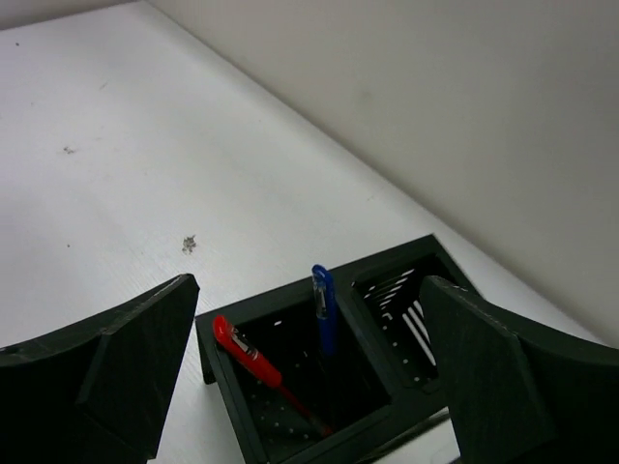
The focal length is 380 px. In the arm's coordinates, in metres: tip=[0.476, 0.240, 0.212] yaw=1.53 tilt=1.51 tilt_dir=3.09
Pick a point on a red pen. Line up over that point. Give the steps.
Red pen: pixel (253, 365)
Where the gripper would land: (273, 372)
Error right in the image ≈ -0.014 m
Error up in the image ≈ -0.002 m
Image right, in the arm's axes = (cos(yaw), sin(yaw)) = (cos(1.53), sin(1.53)) = (0.041, 0.999)
Image up, in the arm's axes = (-sin(yaw), cos(yaw)) = (-0.999, 0.041)
Move = error right × image right + error up × image up = -0.014 × (0.041, 0.999) + (-0.002) × (-0.999, 0.041) = (0.001, -0.014) m
New position = tip + move = (0.476, 0.240) + (0.001, -0.014) = (0.477, 0.226) m
Distance to move = √(0.001² + (-0.014)²) = 0.014 m
Lined up already (within 0.02 m)? 0.014 < 0.02, so yes
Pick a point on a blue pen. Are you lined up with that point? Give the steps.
Blue pen: pixel (324, 309)
Where the gripper would land: (273, 372)
Error right in the image ≈ 0.027 m
Error up in the image ≈ 0.032 m
Image right, in the arm's axes = (cos(yaw), sin(yaw)) = (cos(1.53), sin(1.53)) = (0.041, 0.999)
Image up, in the arm's axes = (-sin(yaw), cos(yaw)) = (-0.999, 0.041)
Move = error right × image right + error up × image up = 0.027 × (0.041, 0.999) + 0.032 × (-0.999, 0.041) = (-0.031, 0.028) m
New position = tip + move = (0.476, 0.240) + (-0.031, 0.028) = (0.445, 0.268) m
Distance to move = √((-0.031)² + 0.028²) = 0.042 m
Lined up (within 0.02 m)? 0.042 ≥ 0.02, so no
